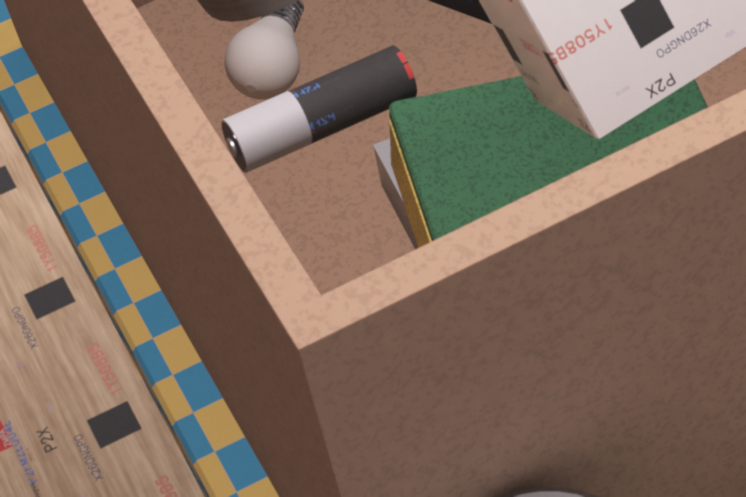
The point at 556,440 lies at a distance from the bulb @ 266,54 of about 0.305 meters.
In this image, the depth of the battery @ 318,109 is roughly 0.700 meters.
As the crow flies, the battery @ 318,109 to the point at 253,175 is 0.158 meters.
For the bulb @ 266,54 versus the point at 556,440, the deeper object is the bulb @ 266,54.
Seen from the camera, the point at 439,8 lies at a depth of 0.902 meters.
Looking through the camera, the point at 742,282 is about 0.596 meters away.
A straight line from the point at 439,8 to the point at 687,420 would be 0.321 meters long.
